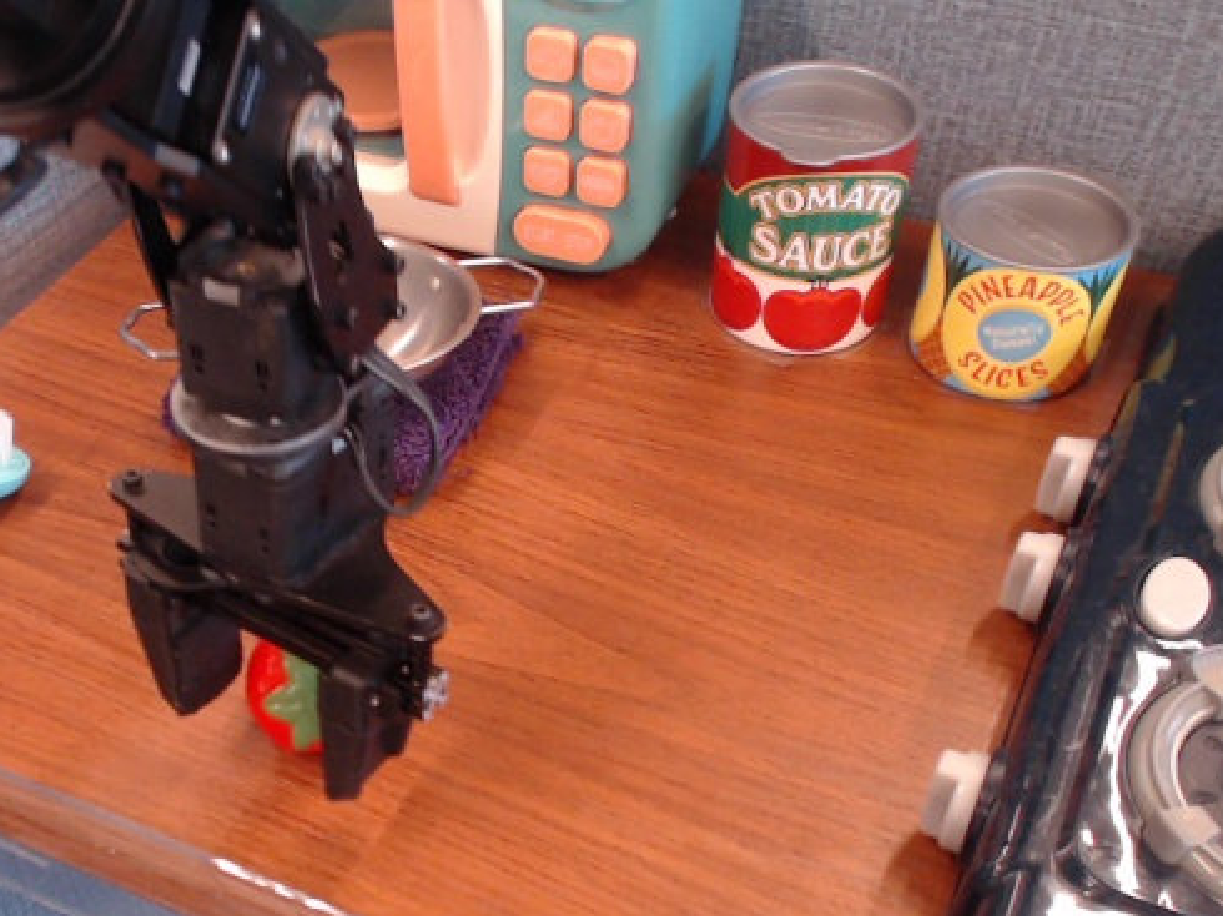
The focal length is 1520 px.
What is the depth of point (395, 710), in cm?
37.8
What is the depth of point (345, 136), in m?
0.302
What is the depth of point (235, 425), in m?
0.334
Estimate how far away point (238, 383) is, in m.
0.330
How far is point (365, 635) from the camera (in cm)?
36.6
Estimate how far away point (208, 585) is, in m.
0.391
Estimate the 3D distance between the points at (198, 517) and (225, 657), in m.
0.071
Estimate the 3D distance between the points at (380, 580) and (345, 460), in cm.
3.0
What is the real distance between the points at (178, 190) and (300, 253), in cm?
2.6
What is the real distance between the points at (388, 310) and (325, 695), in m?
0.094
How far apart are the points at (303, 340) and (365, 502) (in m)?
0.059
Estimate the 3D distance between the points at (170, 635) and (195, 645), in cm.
1.3
